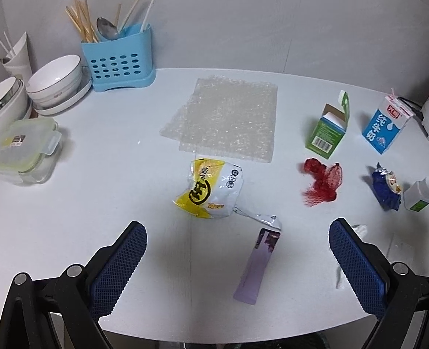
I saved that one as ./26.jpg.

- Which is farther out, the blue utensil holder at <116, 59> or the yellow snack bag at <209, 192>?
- The blue utensil holder
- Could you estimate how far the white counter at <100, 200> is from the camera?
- 12.3 in
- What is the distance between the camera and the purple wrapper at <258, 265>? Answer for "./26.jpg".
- 10.5 in
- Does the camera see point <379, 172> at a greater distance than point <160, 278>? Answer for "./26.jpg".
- Yes
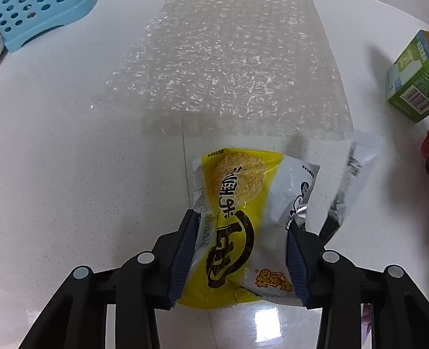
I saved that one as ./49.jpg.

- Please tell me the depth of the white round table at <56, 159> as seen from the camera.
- 5.6 in
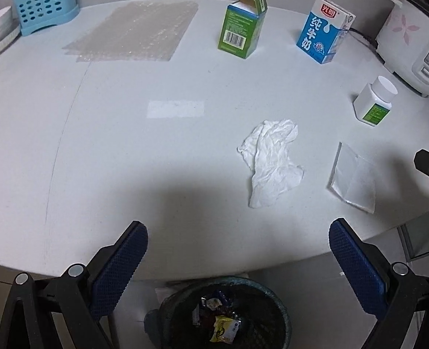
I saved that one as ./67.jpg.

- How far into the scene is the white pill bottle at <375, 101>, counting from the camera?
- 9.2 in
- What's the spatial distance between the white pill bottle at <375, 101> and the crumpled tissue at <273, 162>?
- 6.9 in
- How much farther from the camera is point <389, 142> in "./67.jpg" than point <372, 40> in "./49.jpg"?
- 2.4 in
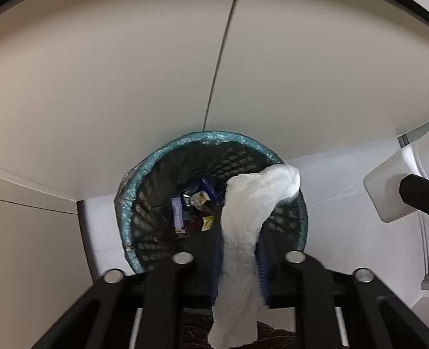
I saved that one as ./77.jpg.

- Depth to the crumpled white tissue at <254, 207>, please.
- 4.0 in
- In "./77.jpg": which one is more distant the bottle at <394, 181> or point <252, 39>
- Point <252, 39>
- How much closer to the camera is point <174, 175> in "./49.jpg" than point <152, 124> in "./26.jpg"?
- 10.3 in
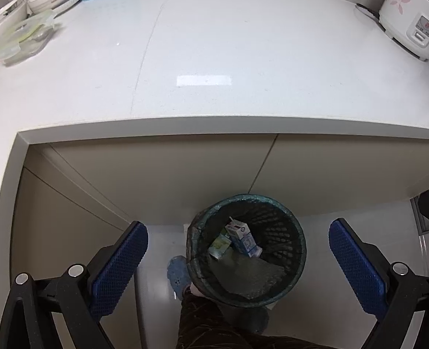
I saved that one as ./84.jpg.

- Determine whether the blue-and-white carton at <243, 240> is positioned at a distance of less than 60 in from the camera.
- Yes
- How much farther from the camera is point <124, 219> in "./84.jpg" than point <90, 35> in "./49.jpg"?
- 24.7 in
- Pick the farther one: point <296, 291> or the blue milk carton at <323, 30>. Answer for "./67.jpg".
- Point <296, 291>
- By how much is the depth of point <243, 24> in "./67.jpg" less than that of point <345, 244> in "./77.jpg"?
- 23.7 in
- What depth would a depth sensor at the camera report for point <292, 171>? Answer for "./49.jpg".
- 4.4 in
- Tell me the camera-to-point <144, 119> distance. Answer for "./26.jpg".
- 16.1 in
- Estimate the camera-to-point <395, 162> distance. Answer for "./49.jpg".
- 5.7 in
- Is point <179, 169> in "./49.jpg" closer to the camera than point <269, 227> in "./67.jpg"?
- Yes
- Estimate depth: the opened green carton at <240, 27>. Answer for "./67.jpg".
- 10.1 in
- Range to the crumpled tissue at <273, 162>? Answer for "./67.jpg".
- 8.5 in
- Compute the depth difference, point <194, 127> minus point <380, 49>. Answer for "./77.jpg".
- 5.9 in
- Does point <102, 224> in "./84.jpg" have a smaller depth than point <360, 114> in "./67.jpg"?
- No
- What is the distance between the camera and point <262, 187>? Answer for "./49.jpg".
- 4.3 in
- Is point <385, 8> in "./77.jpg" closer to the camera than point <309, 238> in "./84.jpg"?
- Yes
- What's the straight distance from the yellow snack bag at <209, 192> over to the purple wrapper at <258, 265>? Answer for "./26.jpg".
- 4.6 in
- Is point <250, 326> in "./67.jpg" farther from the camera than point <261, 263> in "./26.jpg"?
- Yes
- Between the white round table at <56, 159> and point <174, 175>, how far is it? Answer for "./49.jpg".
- 3.9 in
